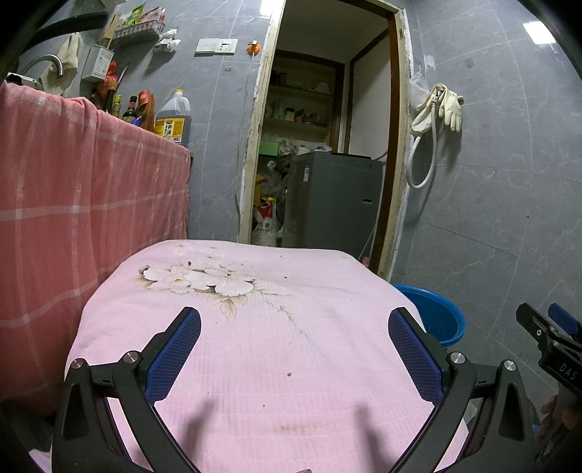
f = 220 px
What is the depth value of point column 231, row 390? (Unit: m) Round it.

0.13 m

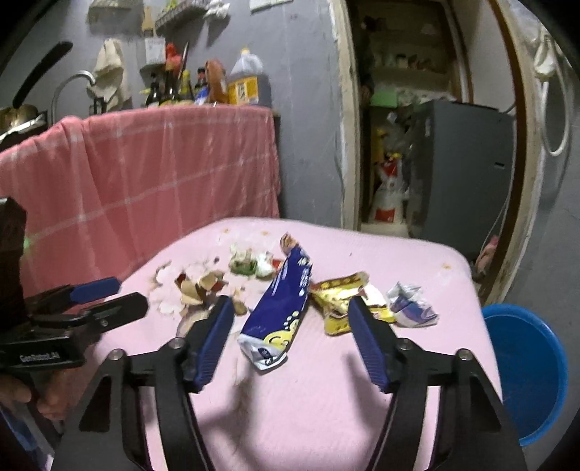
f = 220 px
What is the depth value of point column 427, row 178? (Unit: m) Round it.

0.93 m

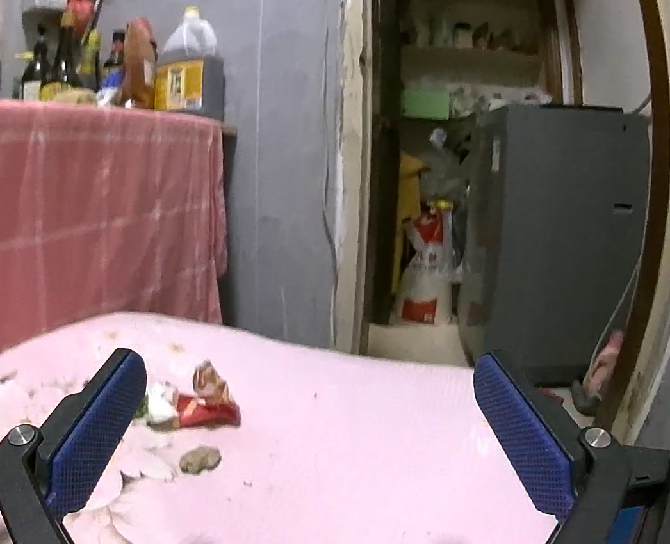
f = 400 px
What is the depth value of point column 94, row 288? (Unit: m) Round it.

0.42 m

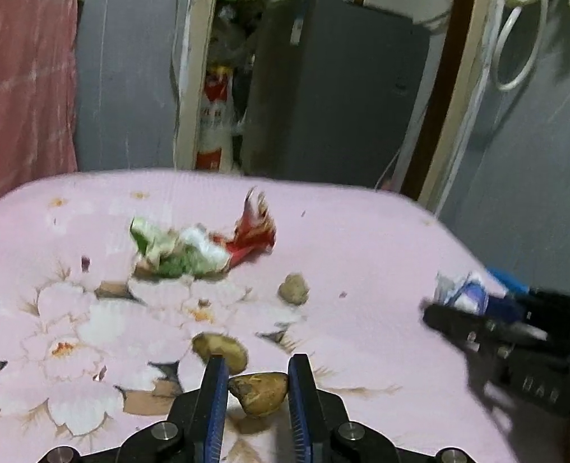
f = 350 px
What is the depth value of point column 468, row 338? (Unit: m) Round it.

0.17 m

